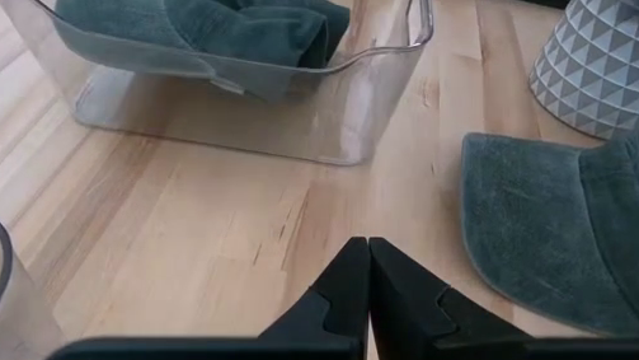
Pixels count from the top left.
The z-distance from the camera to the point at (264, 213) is 26.4 cm.
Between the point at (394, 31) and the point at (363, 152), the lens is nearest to the point at (363, 152).
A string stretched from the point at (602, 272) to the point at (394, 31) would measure 30.0 cm.
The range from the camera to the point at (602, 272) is 24.0 cm.
